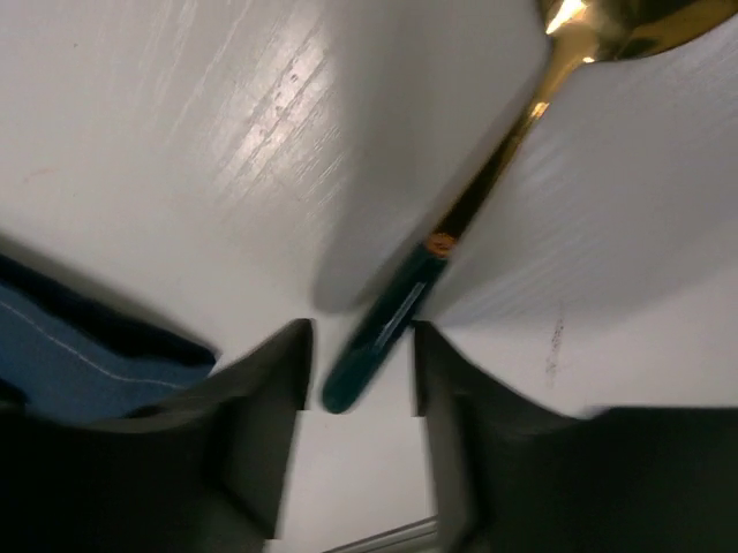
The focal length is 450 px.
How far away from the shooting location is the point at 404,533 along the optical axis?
280 mm

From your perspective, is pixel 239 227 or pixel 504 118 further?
pixel 239 227

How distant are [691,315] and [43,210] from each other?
0.669ft

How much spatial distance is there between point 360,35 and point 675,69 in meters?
0.066

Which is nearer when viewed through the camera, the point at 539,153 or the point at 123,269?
the point at 539,153

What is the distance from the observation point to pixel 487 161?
0.364ft

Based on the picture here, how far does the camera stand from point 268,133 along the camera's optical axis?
11.5 cm

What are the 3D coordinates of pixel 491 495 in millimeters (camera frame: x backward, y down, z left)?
(-54, 27, -14)

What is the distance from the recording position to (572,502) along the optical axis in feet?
0.110

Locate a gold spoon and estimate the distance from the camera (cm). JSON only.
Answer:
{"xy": [461, 220], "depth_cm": 12.0}

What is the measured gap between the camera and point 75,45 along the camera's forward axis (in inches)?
4.23

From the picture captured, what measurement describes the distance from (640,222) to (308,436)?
16.7cm

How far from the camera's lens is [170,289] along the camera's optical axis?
16.0 centimetres

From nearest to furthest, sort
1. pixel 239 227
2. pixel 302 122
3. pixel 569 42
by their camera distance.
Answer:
1. pixel 569 42
2. pixel 302 122
3. pixel 239 227

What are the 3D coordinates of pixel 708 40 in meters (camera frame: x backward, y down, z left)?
(-0.088, -0.046, -0.065)

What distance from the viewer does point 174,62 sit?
0.106 metres

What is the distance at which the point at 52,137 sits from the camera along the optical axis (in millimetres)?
125

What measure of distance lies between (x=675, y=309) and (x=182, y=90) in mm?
149
